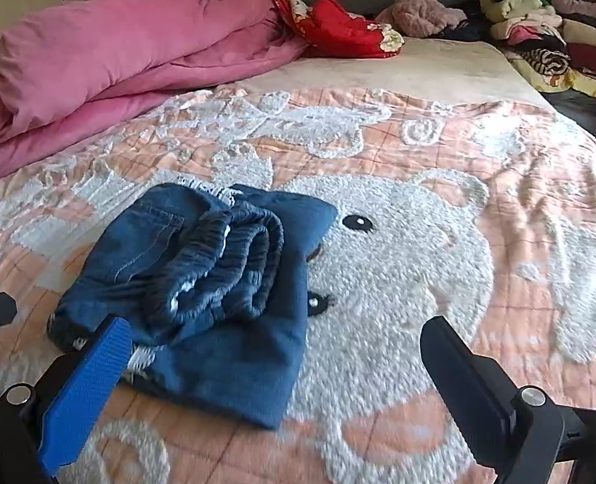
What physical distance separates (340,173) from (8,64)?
25.12 inches

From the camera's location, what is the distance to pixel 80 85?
526 mm

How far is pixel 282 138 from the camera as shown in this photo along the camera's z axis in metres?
0.483

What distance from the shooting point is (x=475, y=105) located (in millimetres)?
602

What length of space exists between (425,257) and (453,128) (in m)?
0.309

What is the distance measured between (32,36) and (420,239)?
2.458ft

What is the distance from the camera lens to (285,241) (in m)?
0.277

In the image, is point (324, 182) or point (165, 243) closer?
point (165, 243)

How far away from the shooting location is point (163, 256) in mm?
268

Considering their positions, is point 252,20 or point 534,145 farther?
point 252,20

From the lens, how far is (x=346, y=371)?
22.8 cm

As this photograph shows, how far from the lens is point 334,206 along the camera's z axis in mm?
356

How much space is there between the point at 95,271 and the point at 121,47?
1.744 feet

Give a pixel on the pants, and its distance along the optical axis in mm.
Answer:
(215, 292), 230 mm

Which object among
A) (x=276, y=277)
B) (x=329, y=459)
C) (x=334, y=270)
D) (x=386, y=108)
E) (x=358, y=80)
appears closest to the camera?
(x=329, y=459)

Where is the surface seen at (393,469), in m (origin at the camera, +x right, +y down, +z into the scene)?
(0.057, 0.133, 0.174)

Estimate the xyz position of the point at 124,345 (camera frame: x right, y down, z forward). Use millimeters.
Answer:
(-54, 33, 101)

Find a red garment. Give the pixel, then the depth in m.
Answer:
(343, 28), 0.963 m

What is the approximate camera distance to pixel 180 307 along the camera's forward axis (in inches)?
8.37

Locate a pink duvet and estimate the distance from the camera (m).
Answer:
(115, 68), 0.569 m
